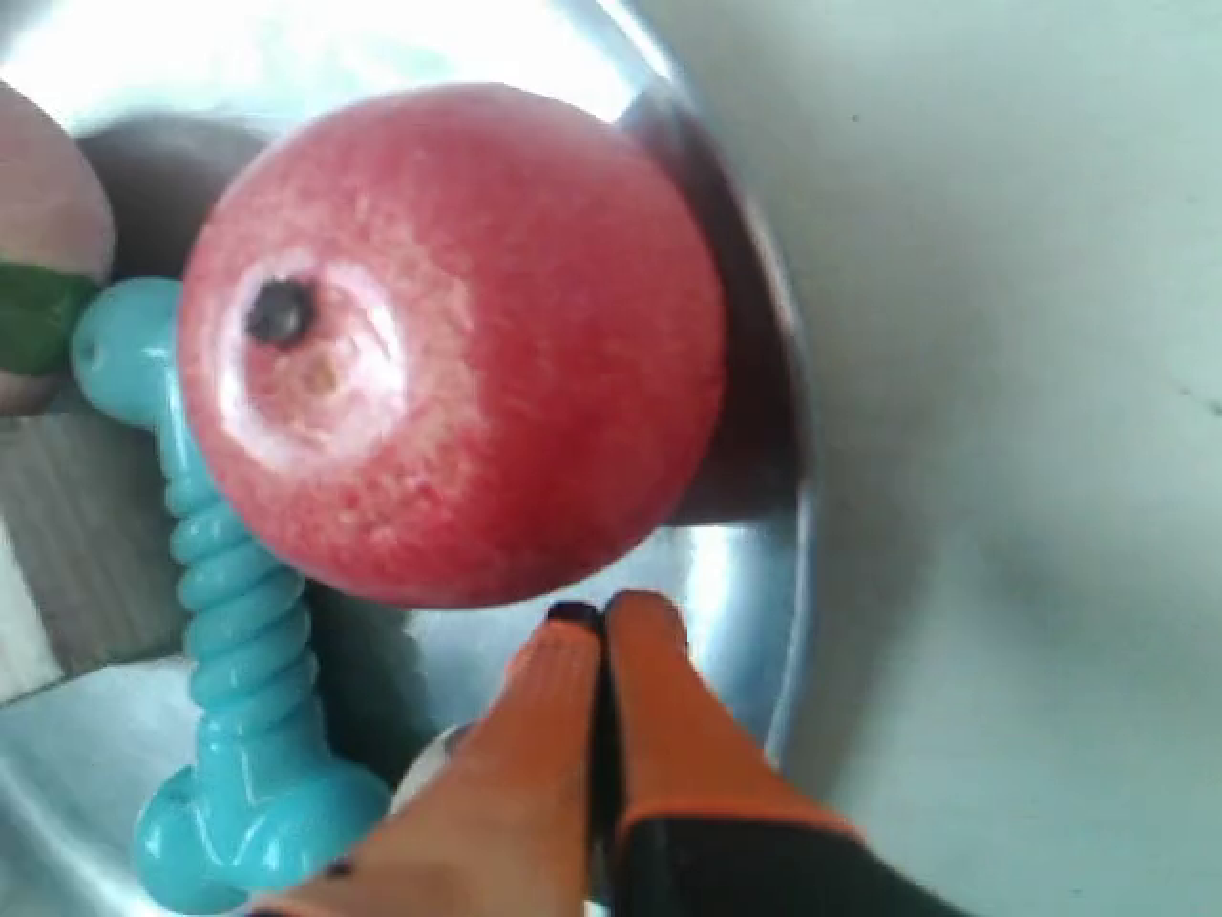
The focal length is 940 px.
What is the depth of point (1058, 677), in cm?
15.0
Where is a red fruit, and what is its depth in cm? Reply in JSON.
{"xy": [468, 402], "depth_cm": 10.8}
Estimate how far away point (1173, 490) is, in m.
0.141
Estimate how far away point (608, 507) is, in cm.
11.8
